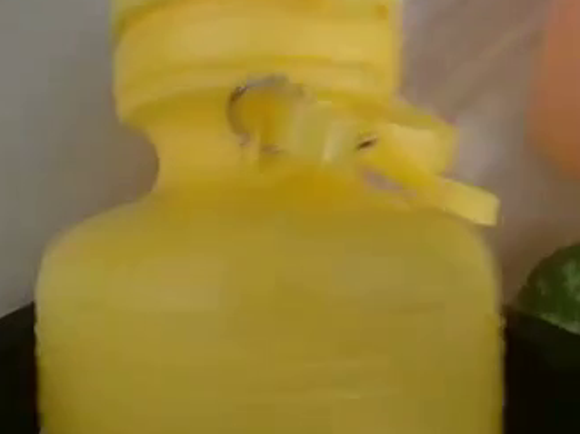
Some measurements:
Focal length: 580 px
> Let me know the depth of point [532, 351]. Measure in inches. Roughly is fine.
3 in
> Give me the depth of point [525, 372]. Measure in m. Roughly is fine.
0.09 m
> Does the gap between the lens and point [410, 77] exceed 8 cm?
yes
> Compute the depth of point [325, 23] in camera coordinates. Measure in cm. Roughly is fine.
9 cm
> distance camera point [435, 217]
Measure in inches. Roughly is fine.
3 in
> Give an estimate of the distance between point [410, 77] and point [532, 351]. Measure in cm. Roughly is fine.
9 cm
